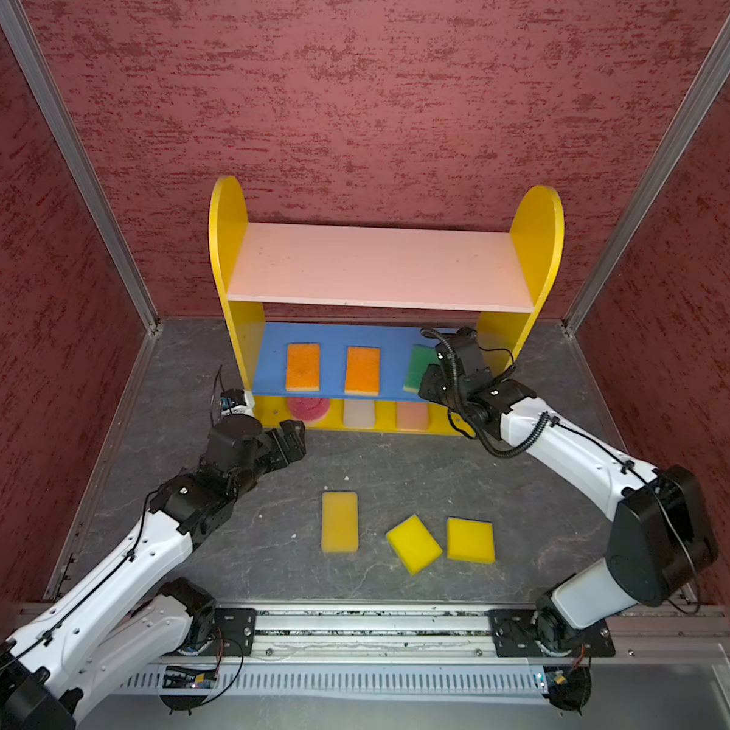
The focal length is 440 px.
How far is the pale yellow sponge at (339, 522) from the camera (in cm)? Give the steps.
Real span ≈ 11.8 cm
Edges: (339, 491), (339, 553)
Span in the image = 553 − 491 = 62 px
Depth = focal length × real span / span in the image = 440 × 11.8 / 62 = 83.7 cm
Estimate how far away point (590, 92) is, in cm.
82.2
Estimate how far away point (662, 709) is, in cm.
118.1
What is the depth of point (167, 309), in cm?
125.5
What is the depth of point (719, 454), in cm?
78.6
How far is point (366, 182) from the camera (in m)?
0.950
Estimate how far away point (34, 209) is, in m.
0.808
